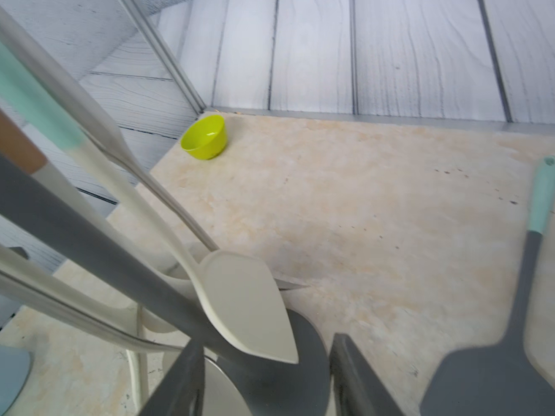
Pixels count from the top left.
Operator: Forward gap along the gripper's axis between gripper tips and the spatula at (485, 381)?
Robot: 7.8 cm
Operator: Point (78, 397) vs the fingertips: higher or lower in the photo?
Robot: Lower
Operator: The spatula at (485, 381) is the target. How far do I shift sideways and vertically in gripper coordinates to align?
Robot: Right by 17.6 cm / down by 15.5 cm
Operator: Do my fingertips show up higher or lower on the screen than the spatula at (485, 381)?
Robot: Higher
